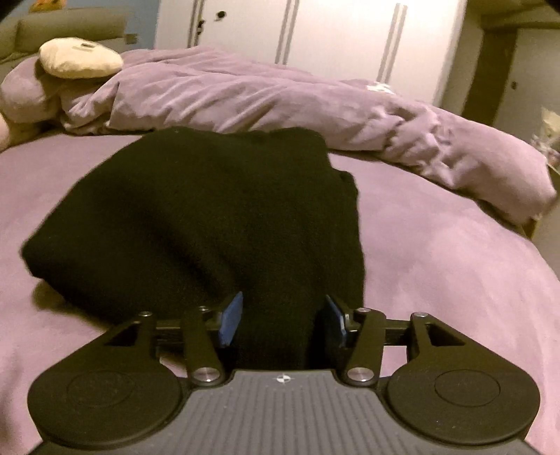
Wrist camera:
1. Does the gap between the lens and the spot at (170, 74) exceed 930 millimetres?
No
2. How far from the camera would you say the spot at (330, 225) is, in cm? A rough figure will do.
21
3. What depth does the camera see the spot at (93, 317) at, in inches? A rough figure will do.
6
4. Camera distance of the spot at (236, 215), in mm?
192
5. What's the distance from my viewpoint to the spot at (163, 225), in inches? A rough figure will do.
7
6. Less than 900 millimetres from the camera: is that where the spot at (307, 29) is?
No
